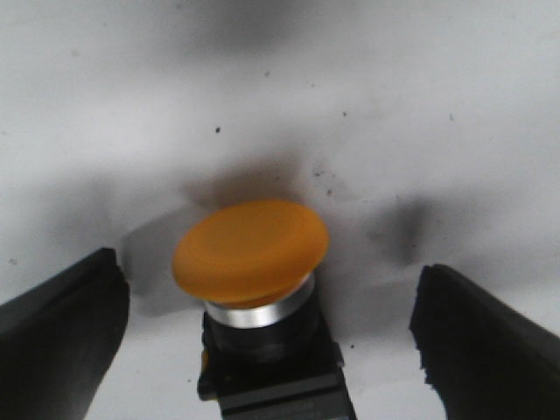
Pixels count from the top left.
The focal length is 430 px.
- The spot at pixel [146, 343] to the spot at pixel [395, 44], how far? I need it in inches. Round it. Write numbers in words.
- Four inches.
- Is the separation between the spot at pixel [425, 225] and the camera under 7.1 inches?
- Yes.
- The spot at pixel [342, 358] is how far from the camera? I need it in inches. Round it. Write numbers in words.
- Five inches.
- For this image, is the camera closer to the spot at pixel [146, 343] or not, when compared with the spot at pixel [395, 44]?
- No.
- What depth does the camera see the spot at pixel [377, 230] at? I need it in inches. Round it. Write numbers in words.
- Five inches.
